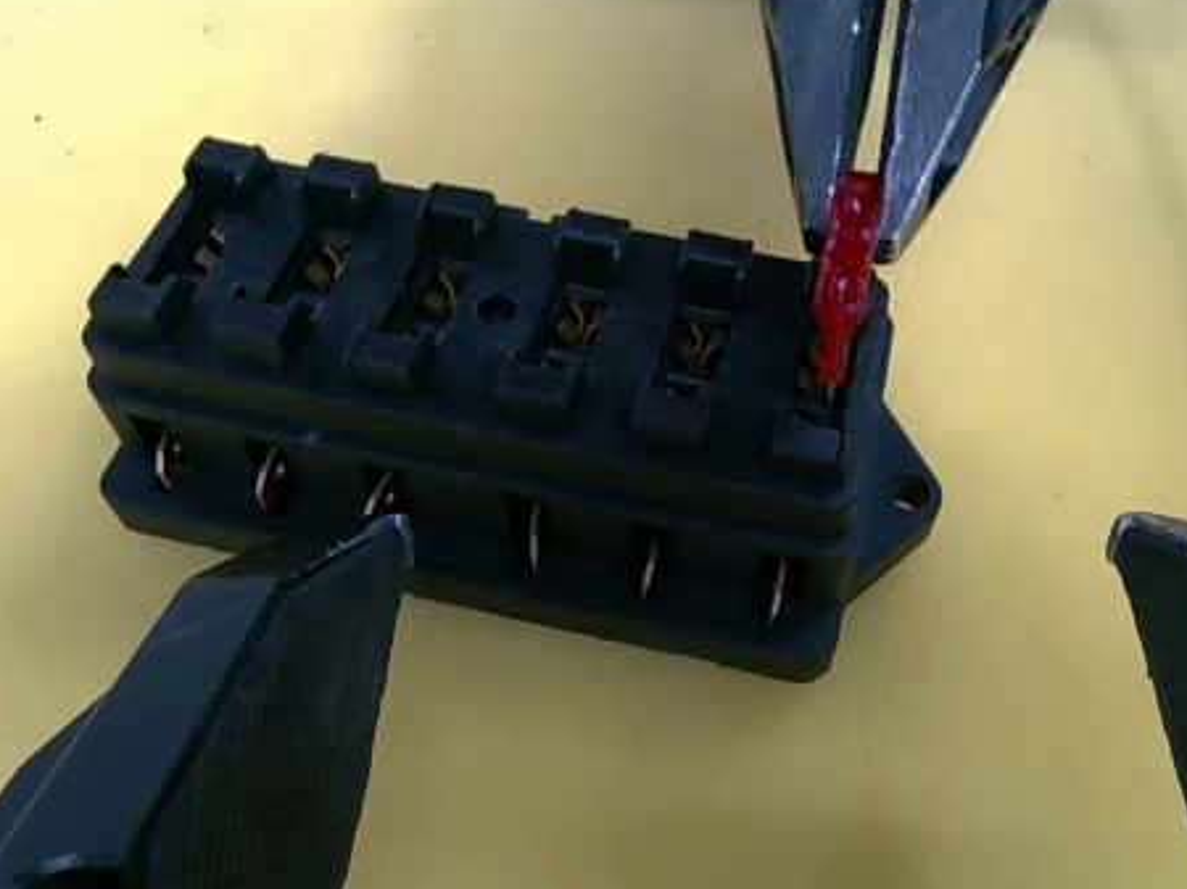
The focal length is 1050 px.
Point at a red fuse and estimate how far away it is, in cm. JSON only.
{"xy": [845, 309], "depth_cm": 10.9}
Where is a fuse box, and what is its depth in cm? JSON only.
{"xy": [494, 407], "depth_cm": 11.5}
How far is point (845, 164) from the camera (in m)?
0.112
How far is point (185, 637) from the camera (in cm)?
7.0
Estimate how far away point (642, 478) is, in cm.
11.4
